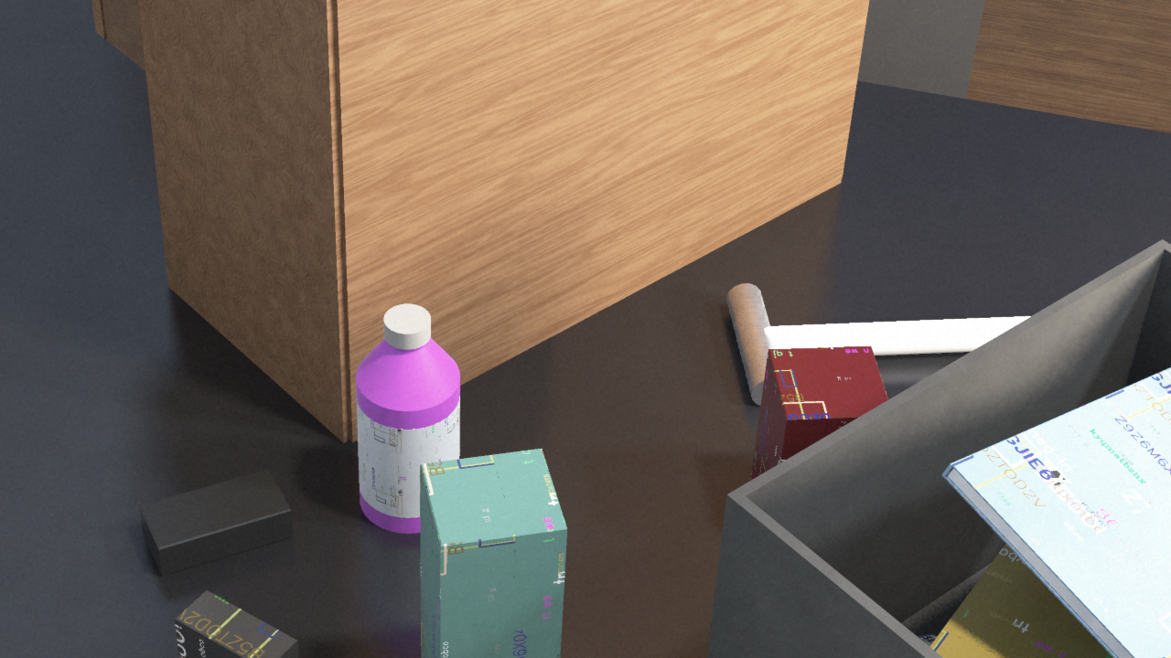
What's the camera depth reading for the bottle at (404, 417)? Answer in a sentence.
The distance from the camera to the bottle at (404, 417) is 1.35 metres.

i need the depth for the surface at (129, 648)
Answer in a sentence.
From the viewpoint of this photo, the surface at (129, 648) is 1.33 metres away.

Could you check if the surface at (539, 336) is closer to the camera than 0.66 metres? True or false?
False

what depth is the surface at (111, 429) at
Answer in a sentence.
The estimated depth of the surface at (111, 429) from the camera is 1.48 metres.

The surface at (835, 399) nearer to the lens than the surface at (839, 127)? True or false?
True

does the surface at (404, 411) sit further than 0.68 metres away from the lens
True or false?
True

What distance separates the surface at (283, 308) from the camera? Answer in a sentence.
The range from the camera to the surface at (283, 308) is 1.47 metres.

